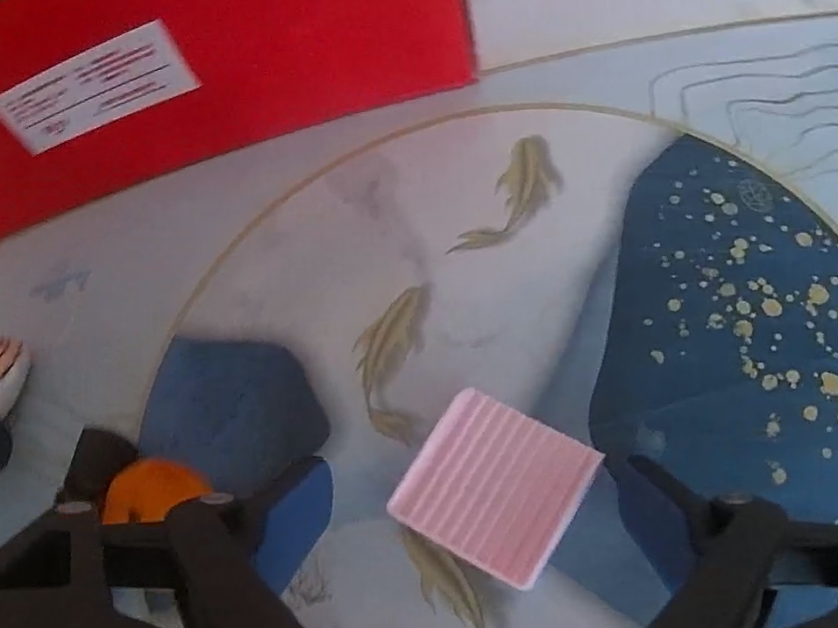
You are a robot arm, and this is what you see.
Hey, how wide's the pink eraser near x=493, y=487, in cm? 4.3 cm
